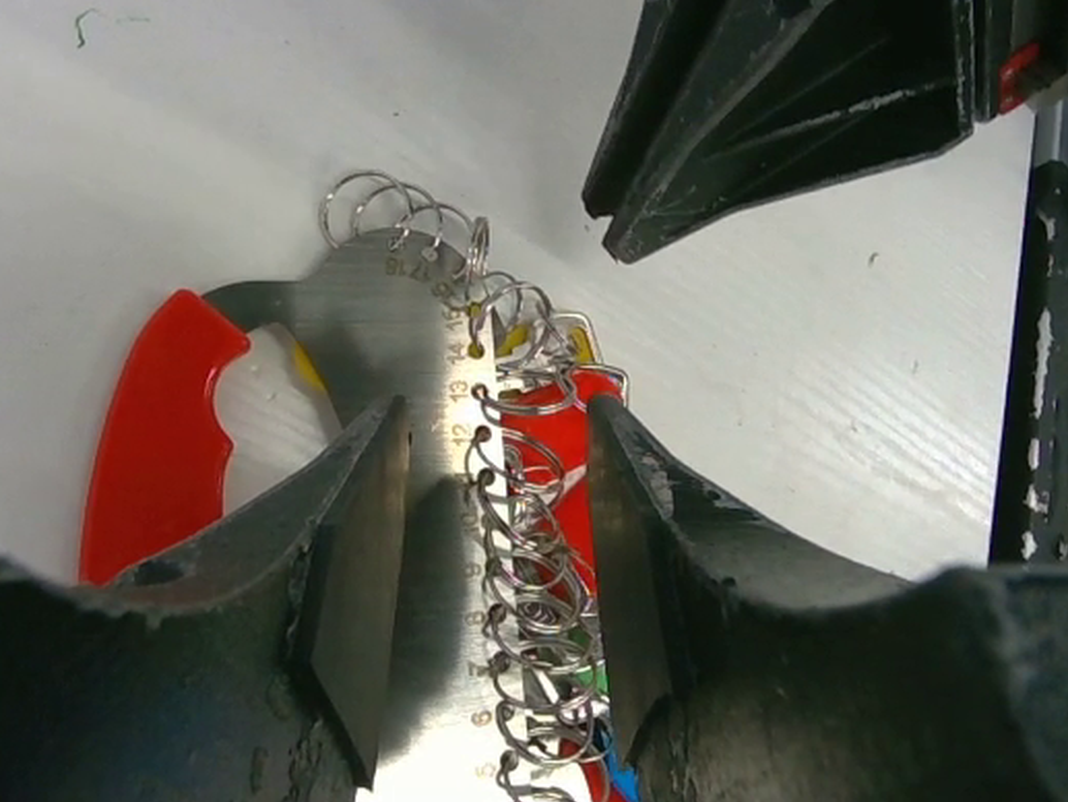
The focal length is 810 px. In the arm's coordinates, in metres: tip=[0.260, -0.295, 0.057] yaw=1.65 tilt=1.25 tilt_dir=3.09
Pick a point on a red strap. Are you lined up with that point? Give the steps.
Red strap: at (160, 464)
Spot straight below the gripper: (424, 449)
Gap right in the picture ≈ -0.057 m
Gap up in the picture ≈ -0.007 m
Picture right, in the arm's axes = (cos(yaw), sin(yaw)) = (cos(1.65), sin(1.65)) = (-0.079, 0.997)
Picture up, in the arm's axes = (-sin(yaw), cos(yaw)) = (-0.997, -0.079)
Move = gap right × picture right + gap up × picture up = -0.057 × (-0.079, 0.997) + (-0.007) × (-0.997, -0.079) = (0.011, -0.056) m
Target = tip + move = (0.260, -0.295) + (0.011, -0.056) = (0.271, -0.351) m
Length of the move = √(0.011² + (-0.056)²) = 0.057 m
Lined up (within 0.02 m)? 0.057 ≥ 0.02, so no
